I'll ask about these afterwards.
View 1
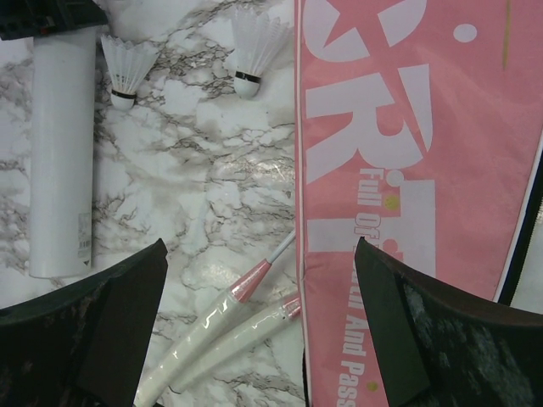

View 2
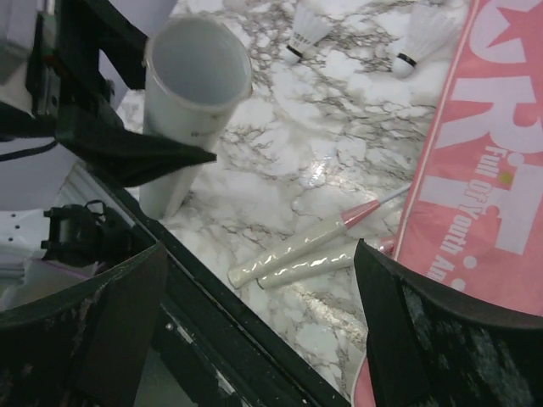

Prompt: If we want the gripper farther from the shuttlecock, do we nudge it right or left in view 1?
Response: right

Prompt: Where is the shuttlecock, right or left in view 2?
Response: right

